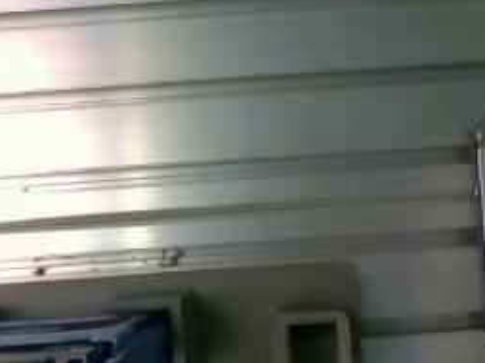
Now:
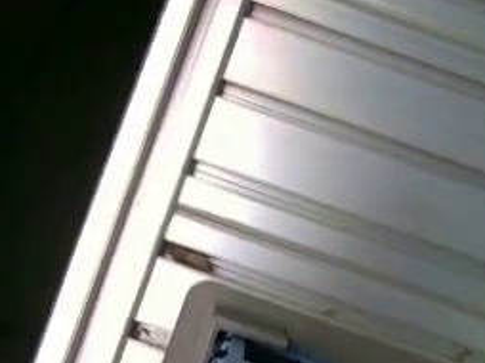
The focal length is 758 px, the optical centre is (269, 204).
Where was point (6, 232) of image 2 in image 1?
out of view
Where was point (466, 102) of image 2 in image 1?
[78, 29]
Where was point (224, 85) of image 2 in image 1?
out of view
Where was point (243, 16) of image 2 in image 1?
out of view
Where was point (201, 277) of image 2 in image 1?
out of view
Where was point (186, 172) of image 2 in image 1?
out of view
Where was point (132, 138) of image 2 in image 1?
out of view
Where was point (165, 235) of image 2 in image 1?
out of view
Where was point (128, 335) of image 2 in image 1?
out of view
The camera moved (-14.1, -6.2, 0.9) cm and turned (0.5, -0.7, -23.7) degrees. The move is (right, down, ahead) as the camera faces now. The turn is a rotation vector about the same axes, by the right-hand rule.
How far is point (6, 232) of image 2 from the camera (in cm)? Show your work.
In image 1: out of view, so can't triangulate
Estimated depth ≈ 118.2 cm
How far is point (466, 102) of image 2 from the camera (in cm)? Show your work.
In image 1: (78, 29)
Lens distortion: small
With the camera's turn undone = (78, 29) rotated by (-0.5, 0.7, 23.7) degrees = (173, -24)
Shift in x = 173 − 466 = -293 px
Pixels from centre = 173 − 269 = -96 px
Depth = (focal length × move right − pixels from centre × move ahead) / shift = (758 × (-14.1) − (-96) × 0.9) / (-293) = (-10687.8 − (-86.4)) / (-293) = -10601.4 / (-293) = 36.2 cm
